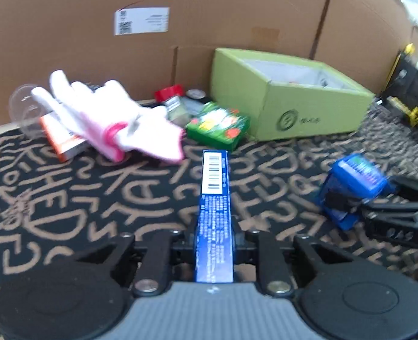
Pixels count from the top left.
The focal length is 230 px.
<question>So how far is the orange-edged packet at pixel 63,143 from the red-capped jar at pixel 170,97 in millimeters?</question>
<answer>Around 166 millimetres</answer>
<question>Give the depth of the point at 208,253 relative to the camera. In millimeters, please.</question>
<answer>Around 101 millimetres</answer>
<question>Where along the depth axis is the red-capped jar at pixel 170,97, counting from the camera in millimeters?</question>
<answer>Around 313 millimetres</answer>
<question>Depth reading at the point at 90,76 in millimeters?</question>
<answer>Around 291 millimetres</answer>
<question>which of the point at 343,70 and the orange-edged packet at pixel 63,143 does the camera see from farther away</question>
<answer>The point at 343,70</answer>
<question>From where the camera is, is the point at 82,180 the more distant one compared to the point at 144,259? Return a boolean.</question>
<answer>True</answer>
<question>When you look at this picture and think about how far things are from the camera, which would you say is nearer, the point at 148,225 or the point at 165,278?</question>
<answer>The point at 165,278</answer>
